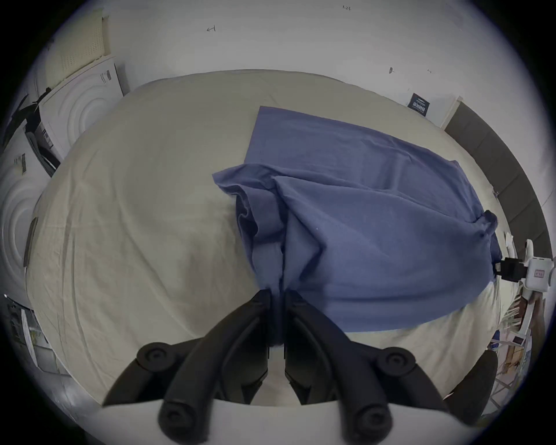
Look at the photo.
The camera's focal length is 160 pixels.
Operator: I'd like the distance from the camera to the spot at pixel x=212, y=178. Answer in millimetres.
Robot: Looking through the camera, the spot at pixel x=212, y=178 is about 173 millimetres away.
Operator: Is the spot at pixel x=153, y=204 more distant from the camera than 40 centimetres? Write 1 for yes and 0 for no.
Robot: 0
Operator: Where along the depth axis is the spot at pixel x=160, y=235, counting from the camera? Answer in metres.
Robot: In this image, the depth of the spot at pixel x=160, y=235 is roughly 0.139 metres.
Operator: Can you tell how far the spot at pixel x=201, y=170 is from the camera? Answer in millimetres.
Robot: The distance between the lens and the spot at pixel x=201, y=170 is 178 millimetres.
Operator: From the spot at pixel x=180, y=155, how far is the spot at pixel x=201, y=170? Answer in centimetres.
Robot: Going straight from the spot at pixel x=180, y=155 to the spot at pixel x=201, y=170 covers 5.4 centimetres.
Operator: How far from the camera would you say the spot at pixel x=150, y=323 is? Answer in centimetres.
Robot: From the viewpoint of this photo, the spot at pixel x=150, y=323 is 9.8 centimetres away.
